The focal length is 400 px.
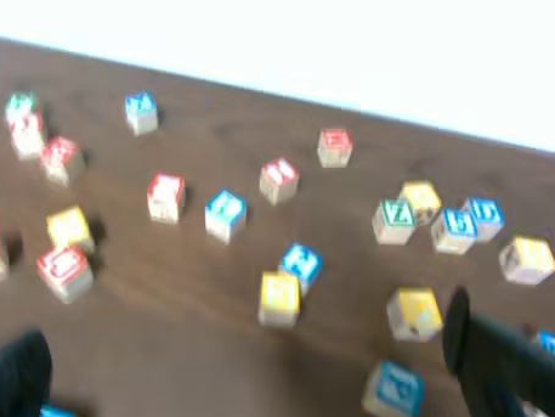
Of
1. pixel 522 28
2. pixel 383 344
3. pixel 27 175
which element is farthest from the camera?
pixel 522 28

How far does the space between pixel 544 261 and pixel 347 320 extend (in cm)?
19.5

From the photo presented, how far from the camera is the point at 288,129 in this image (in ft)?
1.67

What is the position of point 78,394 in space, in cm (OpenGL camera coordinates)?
(-15.0, -14.0, -28.1)

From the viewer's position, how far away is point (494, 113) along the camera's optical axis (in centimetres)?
52.0

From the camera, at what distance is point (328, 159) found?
1.531 feet

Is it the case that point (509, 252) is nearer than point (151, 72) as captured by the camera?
Yes

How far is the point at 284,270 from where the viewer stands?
34.3cm

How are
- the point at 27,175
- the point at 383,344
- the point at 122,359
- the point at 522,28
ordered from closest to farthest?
the point at 122,359
the point at 383,344
the point at 27,175
the point at 522,28

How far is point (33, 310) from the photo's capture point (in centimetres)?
31.4

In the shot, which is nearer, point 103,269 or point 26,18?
point 103,269

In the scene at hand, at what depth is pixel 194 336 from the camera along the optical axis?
32.3 centimetres

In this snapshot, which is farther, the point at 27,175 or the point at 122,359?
the point at 27,175

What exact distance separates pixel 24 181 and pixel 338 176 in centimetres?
34.7

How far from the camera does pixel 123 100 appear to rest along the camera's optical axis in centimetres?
50.3

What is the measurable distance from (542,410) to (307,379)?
26.7cm

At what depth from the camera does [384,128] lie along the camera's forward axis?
0.54 metres

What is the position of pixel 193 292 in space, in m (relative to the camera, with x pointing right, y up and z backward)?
(-0.075, -0.075, -0.348)

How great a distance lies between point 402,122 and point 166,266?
0.37 meters

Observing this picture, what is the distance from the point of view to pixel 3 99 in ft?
1.56

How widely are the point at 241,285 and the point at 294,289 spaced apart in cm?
5.5

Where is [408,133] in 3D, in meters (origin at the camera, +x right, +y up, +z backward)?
(0.171, 0.099, -0.537)

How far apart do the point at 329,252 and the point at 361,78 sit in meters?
0.25
